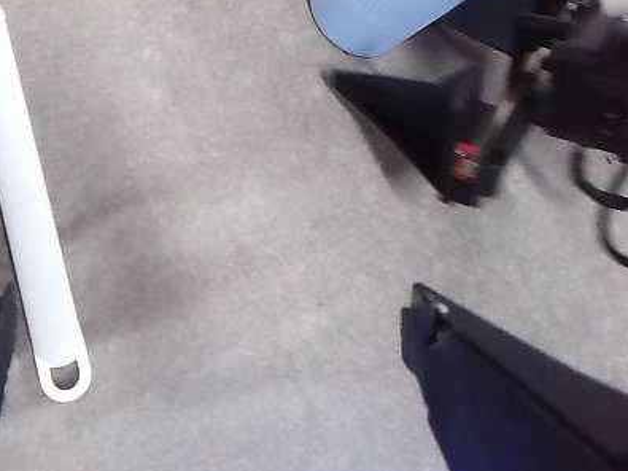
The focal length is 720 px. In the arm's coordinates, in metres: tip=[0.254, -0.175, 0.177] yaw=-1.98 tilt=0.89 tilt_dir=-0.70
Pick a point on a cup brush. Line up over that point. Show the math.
Cup brush: at (8, 182)
Where the gripper would land: (65, 434)
Gap right in the picture ≈ -0.035 m
Gap up in the picture ≈ 0.091 m
Picture right, in the arm's axes = (cos(yaw), sin(yaw)) = (cos(-1.98), sin(-1.98)) = (-0.398, -0.917)
Picture up, in the arm's axes = (-sin(yaw), cos(yaw)) = (0.917, -0.398)
Move = gap right * picture right + gap up * picture up = -0.035 * (-0.398, -0.917) + 0.091 * (0.917, -0.398) = (0.097, -0.004) m
Target = tip + move = (0.254, -0.175) + (0.097, -0.004) = (0.351, -0.179) m
Length of the move = sqrt(0.097^2 + (-0.004)^2) = 0.097 m
Already lined up (within 0.02 m)? 0.097 >= 0.02, so no
